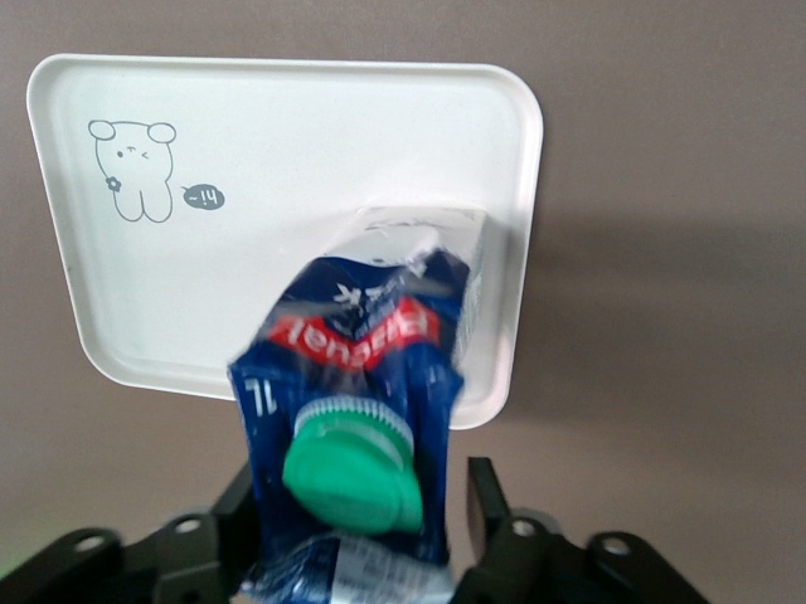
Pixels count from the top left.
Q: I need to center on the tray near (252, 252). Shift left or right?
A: Left.
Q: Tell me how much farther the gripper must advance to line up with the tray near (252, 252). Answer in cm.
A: 16.4 cm.
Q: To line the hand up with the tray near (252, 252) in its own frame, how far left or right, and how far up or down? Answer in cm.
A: 8.8 cm left, then 7.5 cm up.
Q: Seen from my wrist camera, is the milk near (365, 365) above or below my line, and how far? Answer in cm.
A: 5.1 cm up.
